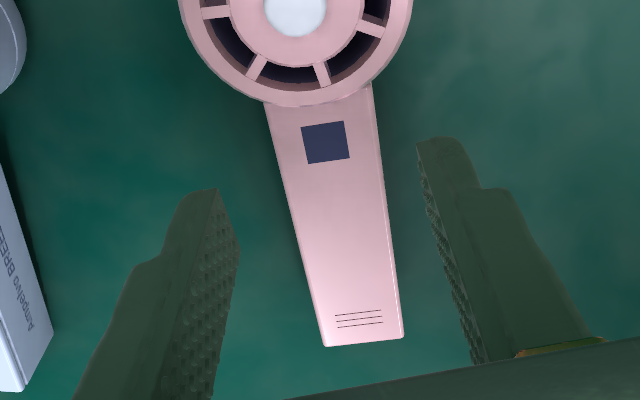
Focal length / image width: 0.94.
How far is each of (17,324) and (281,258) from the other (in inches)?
3.99

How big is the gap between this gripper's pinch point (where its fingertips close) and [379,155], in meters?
0.028

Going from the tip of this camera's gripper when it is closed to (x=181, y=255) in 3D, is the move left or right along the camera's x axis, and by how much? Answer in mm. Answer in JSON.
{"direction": "left", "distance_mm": 30}

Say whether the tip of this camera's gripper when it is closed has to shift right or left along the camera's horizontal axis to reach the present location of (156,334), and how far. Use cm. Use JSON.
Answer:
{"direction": "left", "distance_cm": 2.9}

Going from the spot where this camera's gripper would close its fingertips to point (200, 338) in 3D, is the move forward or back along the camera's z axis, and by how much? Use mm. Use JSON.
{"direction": "back", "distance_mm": 36}

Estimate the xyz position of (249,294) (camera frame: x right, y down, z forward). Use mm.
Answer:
(-29, 39, 247)

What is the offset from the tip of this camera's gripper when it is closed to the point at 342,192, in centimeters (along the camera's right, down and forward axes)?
(0.6, -0.2, 2.6)

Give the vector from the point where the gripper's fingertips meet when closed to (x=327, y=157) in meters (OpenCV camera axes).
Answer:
(0.001, -0.012, 0.019)

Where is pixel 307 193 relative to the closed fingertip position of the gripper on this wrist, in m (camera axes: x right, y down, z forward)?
(-0.005, -0.001, 0.027)

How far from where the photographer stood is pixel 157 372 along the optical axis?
0.096 m

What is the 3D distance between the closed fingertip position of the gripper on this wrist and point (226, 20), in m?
0.052

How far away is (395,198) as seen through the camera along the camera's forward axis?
226 mm

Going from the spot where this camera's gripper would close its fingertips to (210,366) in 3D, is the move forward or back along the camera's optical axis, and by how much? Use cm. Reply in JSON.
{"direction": "back", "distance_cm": 3.6}

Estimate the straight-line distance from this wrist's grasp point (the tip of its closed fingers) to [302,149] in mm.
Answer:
24

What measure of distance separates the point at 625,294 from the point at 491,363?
20.7 cm

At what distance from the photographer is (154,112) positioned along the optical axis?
8.45 inches

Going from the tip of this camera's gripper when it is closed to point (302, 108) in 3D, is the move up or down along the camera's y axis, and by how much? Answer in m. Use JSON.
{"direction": "up", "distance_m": 0.024}

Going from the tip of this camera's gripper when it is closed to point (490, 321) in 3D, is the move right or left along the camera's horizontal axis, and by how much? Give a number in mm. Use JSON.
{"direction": "right", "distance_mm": 24}

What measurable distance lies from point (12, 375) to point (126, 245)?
63 millimetres

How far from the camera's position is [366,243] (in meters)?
0.190
